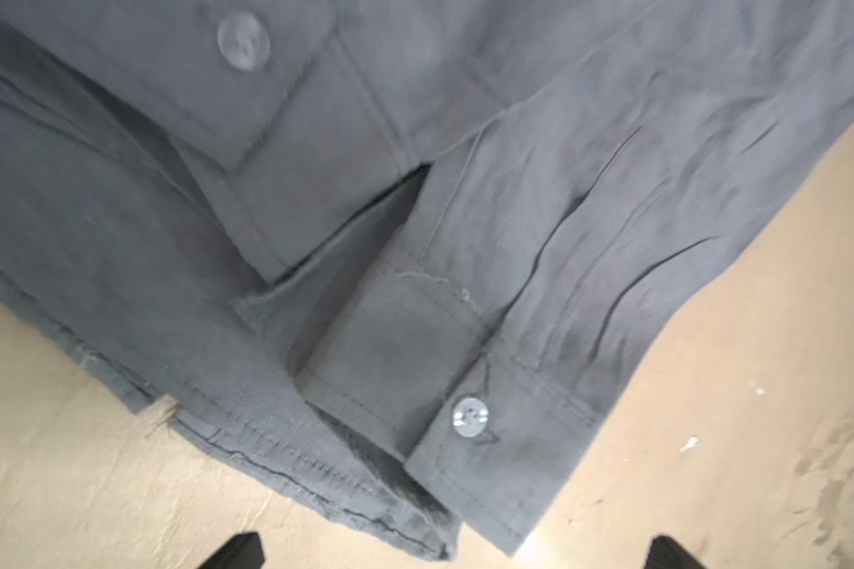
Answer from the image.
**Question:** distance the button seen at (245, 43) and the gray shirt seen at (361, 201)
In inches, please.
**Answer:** About 1.7 inches.

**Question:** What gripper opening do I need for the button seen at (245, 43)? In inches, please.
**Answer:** About 0.5 inches.

